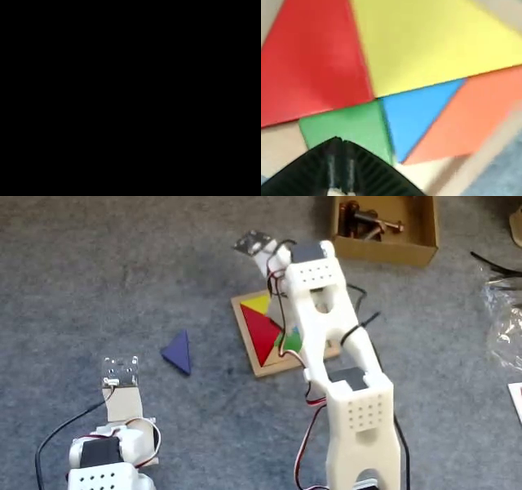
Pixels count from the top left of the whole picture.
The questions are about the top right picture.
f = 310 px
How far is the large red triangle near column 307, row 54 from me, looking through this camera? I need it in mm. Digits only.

121

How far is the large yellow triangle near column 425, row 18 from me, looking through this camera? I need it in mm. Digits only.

118

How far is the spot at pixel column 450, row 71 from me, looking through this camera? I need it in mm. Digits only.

127

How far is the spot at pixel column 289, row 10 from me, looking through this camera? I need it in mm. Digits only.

114

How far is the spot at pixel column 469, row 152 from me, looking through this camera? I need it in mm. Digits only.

146

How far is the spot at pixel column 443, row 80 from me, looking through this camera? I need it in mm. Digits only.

128

